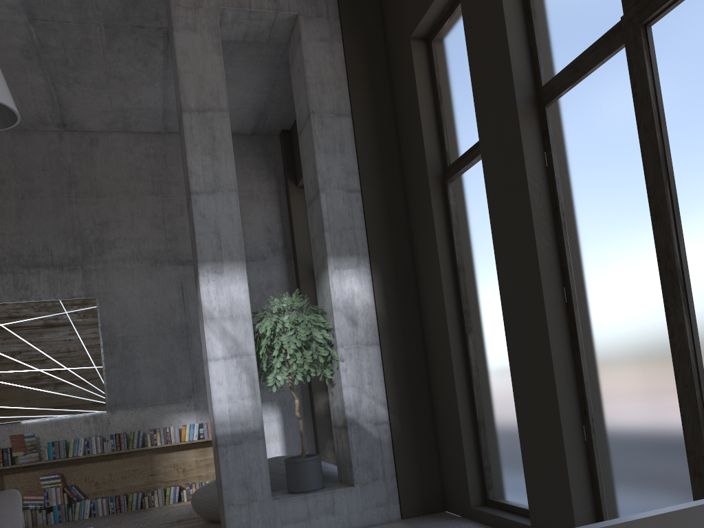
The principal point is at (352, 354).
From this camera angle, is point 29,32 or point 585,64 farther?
point 29,32

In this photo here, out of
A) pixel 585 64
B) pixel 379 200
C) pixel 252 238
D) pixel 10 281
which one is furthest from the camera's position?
pixel 252 238

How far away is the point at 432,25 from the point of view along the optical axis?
522cm

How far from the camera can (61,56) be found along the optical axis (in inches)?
254

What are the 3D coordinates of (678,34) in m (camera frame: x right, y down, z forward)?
(1.63, -1.60, 3.01)

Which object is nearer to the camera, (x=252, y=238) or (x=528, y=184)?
(x=528, y=184)

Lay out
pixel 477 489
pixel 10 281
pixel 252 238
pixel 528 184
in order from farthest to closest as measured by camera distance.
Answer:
1. pixel 252 238
2. pixel 10 281
3. pixel 477 489
4. pixel 528 184

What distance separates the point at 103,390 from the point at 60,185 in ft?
9.12

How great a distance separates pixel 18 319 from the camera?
25.3ft

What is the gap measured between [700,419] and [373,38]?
464cm

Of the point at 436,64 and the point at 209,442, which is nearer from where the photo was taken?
the point at 436,64

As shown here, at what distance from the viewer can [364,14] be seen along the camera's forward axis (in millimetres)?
5807

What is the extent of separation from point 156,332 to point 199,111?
3.74 meters

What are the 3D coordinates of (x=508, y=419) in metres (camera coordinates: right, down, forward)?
(1.25, 0.51, 4.81)

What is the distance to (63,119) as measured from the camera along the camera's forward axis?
778 cm

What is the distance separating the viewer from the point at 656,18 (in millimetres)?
3088

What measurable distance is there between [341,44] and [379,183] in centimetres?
137

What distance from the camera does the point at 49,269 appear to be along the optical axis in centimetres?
789

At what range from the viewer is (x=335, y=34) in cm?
570

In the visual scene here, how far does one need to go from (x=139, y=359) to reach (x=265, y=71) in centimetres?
402

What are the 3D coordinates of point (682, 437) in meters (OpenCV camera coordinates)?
(1.77, 0.44, 3.23)

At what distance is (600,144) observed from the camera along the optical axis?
3.58 m

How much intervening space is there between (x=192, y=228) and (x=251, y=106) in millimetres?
3590
